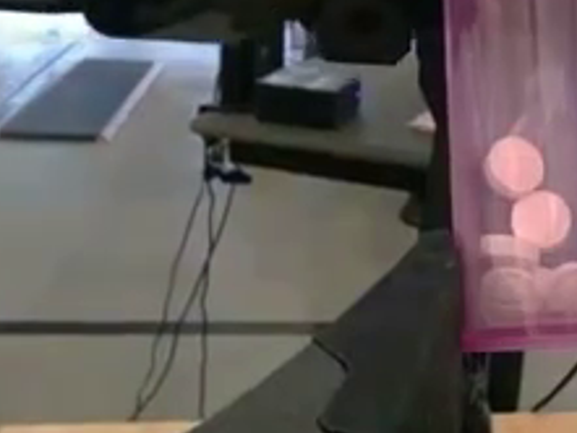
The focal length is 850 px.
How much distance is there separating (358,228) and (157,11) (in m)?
3.12

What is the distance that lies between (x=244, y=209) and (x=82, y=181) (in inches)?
26.61

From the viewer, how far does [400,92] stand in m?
1.26

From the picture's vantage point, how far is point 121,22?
177mm

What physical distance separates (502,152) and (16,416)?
2.33 meters

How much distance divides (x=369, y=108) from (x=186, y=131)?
120.85 inches

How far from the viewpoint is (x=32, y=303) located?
2.73 meters

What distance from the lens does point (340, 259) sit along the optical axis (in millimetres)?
3047

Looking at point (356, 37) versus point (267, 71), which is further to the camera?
point (267, 71)

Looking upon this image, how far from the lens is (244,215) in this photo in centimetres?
334.7

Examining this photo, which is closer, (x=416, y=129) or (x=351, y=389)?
(x=351, y=389)

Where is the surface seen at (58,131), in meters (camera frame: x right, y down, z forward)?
(-1.000, -0.393, 4.062)

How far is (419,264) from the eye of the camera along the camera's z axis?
0.315 ft

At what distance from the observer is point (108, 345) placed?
2559 millimetres

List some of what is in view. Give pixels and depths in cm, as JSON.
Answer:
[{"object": "pink medicine bottle", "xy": [536, 92], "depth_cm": 10.0}]

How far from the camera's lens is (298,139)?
3.655ft

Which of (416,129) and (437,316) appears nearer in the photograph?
(437,316)

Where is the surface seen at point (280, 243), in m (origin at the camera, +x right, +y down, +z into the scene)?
(-0.013, 0.094, 3.145)
